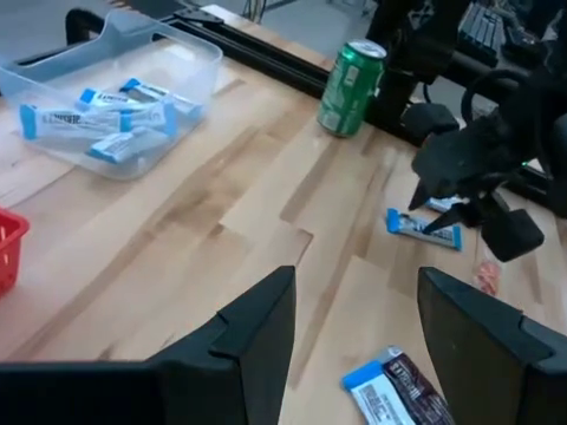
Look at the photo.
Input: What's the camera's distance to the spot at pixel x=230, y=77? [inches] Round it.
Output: 23 in
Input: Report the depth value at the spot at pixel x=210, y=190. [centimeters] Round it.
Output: 40 cm
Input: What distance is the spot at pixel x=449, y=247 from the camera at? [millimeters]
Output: 430 mm
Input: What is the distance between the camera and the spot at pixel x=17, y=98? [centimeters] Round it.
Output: 35 cm
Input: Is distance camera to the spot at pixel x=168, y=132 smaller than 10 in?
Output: Nope
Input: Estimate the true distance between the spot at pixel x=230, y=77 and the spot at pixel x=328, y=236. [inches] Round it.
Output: 13 in
